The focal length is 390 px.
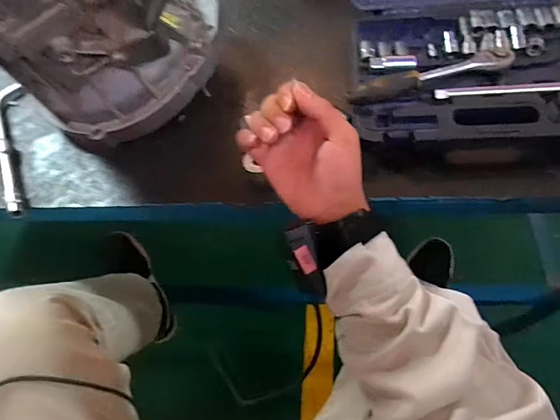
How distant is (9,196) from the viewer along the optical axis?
0.557 meters

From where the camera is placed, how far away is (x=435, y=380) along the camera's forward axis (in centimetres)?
29.7

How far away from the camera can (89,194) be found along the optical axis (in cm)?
57.1

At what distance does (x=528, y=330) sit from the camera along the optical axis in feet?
2.952

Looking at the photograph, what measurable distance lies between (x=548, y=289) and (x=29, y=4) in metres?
1.029

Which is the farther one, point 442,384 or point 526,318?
point 526,318

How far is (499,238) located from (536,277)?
5.79 inches

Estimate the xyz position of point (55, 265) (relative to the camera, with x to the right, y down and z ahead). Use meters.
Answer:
(-0.538, 0.132, 0.973)

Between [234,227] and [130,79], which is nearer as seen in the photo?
[130,79]

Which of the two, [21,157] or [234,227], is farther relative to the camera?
[234,227]

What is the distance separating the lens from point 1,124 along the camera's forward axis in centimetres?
64.0

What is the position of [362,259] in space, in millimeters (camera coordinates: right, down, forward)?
(71, 42, 324)

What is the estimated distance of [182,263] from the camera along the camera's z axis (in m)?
0.853

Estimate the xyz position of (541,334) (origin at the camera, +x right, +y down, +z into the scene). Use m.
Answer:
(0.607, 0.288, 0.859)

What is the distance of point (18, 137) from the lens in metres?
0.632

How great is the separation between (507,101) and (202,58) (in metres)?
0.423

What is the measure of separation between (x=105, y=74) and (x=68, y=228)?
0.573m

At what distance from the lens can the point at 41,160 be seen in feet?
1.989

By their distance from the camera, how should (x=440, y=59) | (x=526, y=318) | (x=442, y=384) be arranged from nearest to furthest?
(x=442, y=384), (x=440, y=59), (x=526, y=318)

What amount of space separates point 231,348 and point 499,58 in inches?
27.15

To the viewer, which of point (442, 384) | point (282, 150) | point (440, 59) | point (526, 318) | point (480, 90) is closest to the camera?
point (442, 384)

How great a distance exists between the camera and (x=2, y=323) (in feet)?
1.499

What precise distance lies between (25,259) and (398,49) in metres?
0.922
